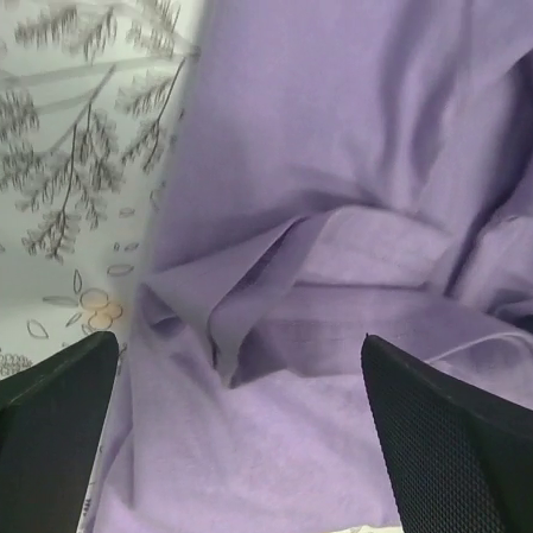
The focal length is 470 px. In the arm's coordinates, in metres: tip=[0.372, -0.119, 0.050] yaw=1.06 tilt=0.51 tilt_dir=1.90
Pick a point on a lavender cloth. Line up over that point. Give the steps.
Lavender cloth: at (400, 171)
Spot straight below the gripper: (235, 345)
Offset right in the image ≈ 0.069 m
Offset up in the image ≈ 0.044 m
Image right, in the arm's axes = (cos(yaw), sin(yaw)) = (cos(1.06), sin(1.06)) = (0.489, 0.872)
Image up, in the arm's axes = (-sin(yaw), cos(yaw)) = (-0.872, 0.489)
Move = offset right · image right + offset up · image up = 0.069 · (0.489, 0.872) + 0.044 · (-0.872, 0.489) = (-0.005, 0.082) m
New position = tip + move = (0.372, -0.119) + (-0.005, 0.082) = (0.367, -0.037) m
Length of the move = √((-0.005)² + 0.082²) = 0.082 m
Lined up already (within 0.02 m)? 0.082 ≥ 0.02, so no
